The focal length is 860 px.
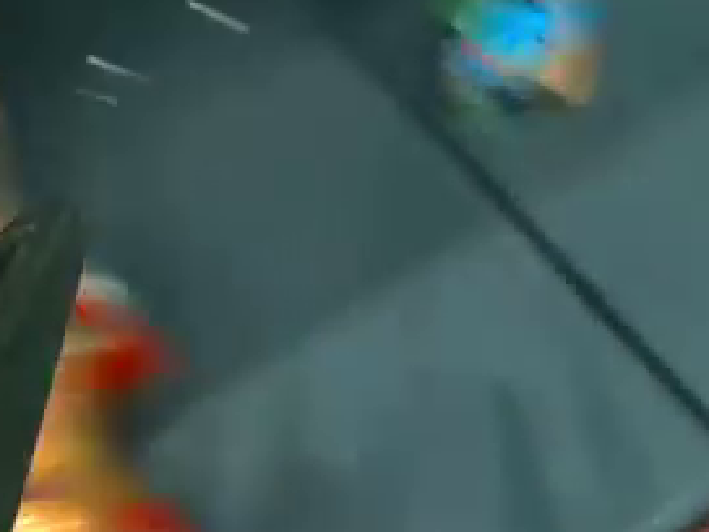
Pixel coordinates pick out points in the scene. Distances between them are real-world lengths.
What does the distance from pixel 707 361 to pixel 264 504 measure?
169 mm

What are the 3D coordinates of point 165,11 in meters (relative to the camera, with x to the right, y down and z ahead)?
(-0.089, -0.120, 0.406)

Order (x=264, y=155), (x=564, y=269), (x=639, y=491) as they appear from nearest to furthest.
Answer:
(x=639, y=491)
(x=564, y=269)
(x=264, y=155)

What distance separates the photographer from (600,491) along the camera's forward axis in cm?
29.2

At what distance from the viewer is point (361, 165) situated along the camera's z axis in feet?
1.285

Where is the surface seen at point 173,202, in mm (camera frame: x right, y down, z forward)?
(-85, -29, 403)

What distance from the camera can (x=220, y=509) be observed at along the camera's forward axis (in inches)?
12.39

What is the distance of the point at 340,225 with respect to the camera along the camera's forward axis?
1.234 feet

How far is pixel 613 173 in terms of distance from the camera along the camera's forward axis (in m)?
0.362

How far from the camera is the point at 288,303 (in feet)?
1.177

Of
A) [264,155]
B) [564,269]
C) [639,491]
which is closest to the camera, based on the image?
[639,491]

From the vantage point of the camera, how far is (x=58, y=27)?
38.6 cm

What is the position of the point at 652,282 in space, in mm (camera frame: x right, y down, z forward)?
(115, 7, 331)

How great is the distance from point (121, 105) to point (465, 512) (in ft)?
0.854

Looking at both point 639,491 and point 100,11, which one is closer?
point 639,491

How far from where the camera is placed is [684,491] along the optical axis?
28.8 cm

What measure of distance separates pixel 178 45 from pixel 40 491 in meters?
0.244

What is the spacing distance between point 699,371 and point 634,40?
0.170 metres

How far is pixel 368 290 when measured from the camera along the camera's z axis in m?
0.354

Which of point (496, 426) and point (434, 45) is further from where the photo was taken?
point (434, 45)

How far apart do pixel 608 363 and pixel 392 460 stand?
8.8 centimetres

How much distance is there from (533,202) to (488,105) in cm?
4.9

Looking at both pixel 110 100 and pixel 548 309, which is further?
pixel 110 100
